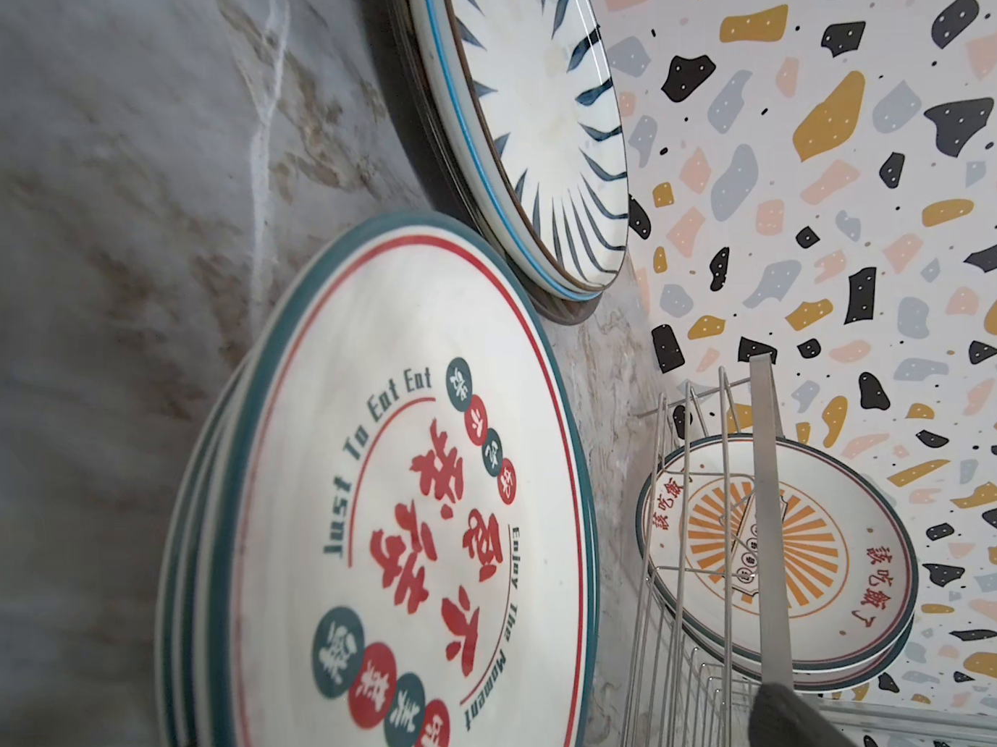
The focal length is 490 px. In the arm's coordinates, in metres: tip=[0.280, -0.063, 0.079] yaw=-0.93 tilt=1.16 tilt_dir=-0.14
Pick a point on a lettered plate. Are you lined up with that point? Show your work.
Lettered plate: at (397, 581)
Spot straight below the gripper: (351, 698)
Error right in the picture ≈ 0.016 m
Error up in the picture ≈ 0.025 m
Picture right, in the arm's axes = (cos(yaw), sin(yaw)) = (cos(-0.93), sin(-0.93)) = (0.598, -0.802)
Picture up, in the arm's axes = (-sin(yaw), cos(yaw)) = (0.802, 0.598)
Move = error right · picture right + error up · picture up = 0.016 · (0.598, -0.802) + 0.025 · (0.802, 0.598) = (0.030, 0.002) m
New position = tip + move = (0.280, -0.063) + (0.030, 0.002) = (0.310, -0.061) m
Length of the move = √(0.030² + 0.002²) = 0.030 m
Lined up (within 0.02 m)? 0.030 ≥ 0.02, so no
